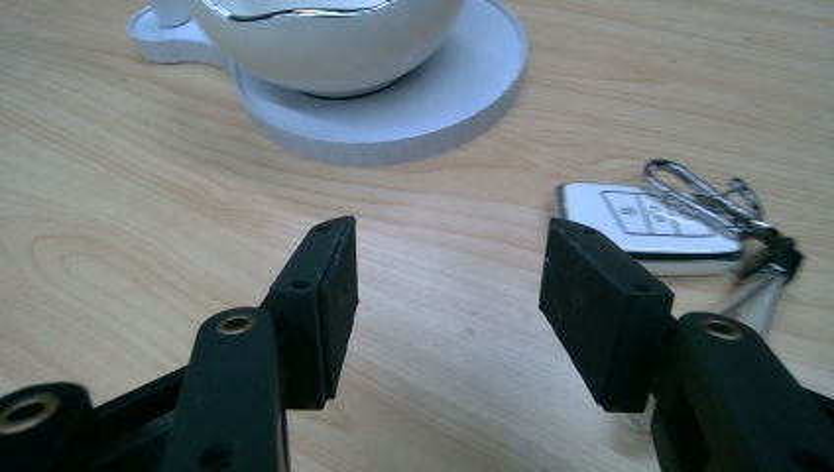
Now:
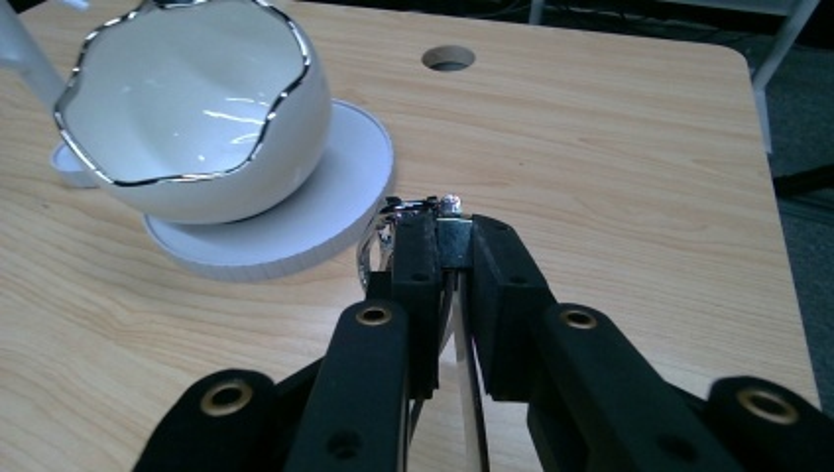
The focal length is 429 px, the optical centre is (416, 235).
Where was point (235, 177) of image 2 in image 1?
[375, 19]
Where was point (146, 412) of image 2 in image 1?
[256, 294]
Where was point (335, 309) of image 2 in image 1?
[468, 201]
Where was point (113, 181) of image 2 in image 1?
[228, 15]
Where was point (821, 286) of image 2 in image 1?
out of view
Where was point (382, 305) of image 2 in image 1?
on the gripper
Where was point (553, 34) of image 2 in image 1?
out of view
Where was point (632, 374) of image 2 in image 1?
on the gripper
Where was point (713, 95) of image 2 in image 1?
out of view
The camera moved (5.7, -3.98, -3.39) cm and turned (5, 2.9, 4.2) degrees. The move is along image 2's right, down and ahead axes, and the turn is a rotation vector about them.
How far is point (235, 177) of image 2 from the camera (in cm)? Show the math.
Match in image 1: (375, 19)
Lens distortion: small
Without the rotation = (375, 19) rotated by (-5, -2.9, -4.2) degrees = (341, 67)
Shift in y = 67 − 177 = -110 px
Pixels from centre = 67 − 235 = -168 px
Depth = (focal length × move down − pixels from centre × move ahead) / shift = (429 × (-3.98) − (-168) × (-3.39)) / (-110) = (-1707.42 − 569.52) / (-110) = -2276.94 / (-110) = 20.7 cm
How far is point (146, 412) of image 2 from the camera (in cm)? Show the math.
Match in image 1: (256, 294)
Lens distortion: small
Without the rotation = (256, 294) rotated by (-5, -2.9, -4.2) degrees = (234, 347)
Shift in x = 234 − 146 = 88 px
Pixels from centre = 234 − 416 = -182 px
Depth = (focal length × move right − pixels from centre × move ahead) / shift = (429 × 5.7 − (-182) × (-3.39)) / 88 = (2445.3 − 616.98) / 88 = 1828.32 / 88 = 20.8 cm
